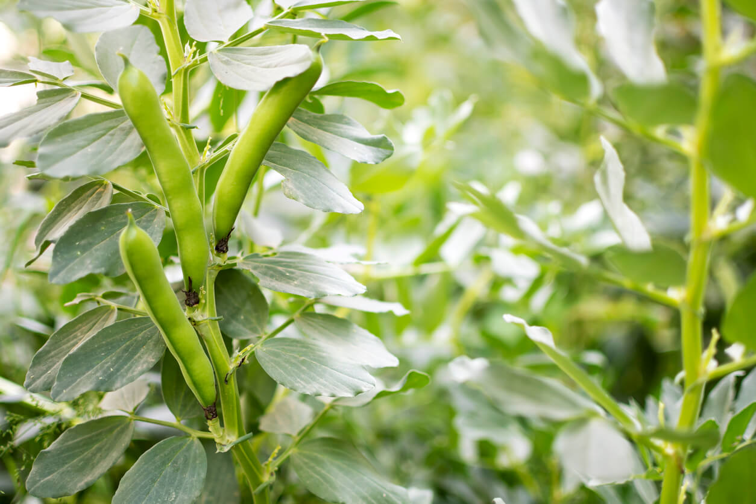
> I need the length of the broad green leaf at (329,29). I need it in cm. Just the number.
7.3
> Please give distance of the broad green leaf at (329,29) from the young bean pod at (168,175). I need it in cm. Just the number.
11.5
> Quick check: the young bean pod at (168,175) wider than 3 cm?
no
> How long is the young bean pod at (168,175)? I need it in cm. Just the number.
12.5
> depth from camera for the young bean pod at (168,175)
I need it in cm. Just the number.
34.1
